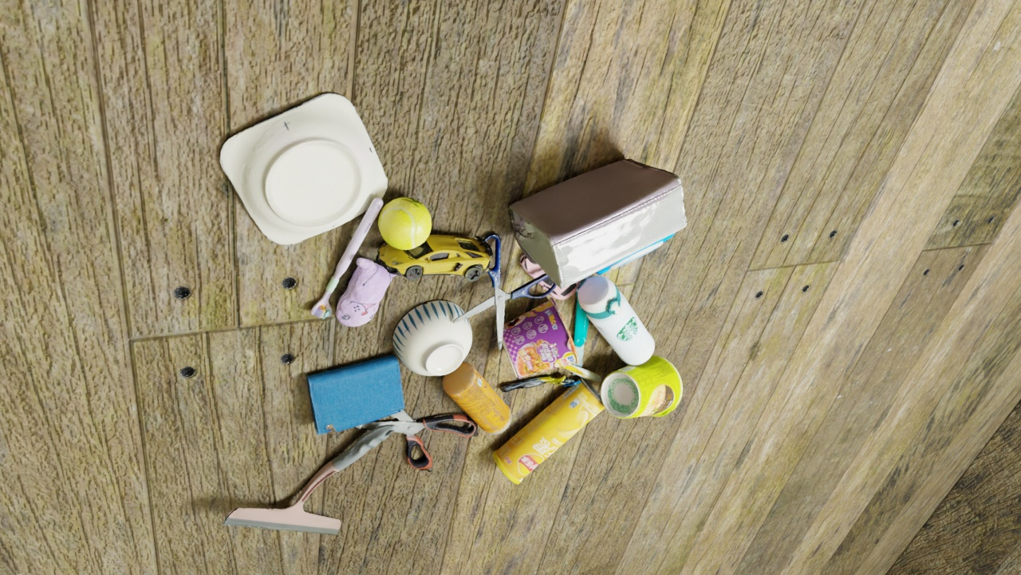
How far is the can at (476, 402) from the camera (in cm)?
117.1
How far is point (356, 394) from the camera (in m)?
1.047
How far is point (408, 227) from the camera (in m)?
0.880
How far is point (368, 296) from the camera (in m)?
0.947
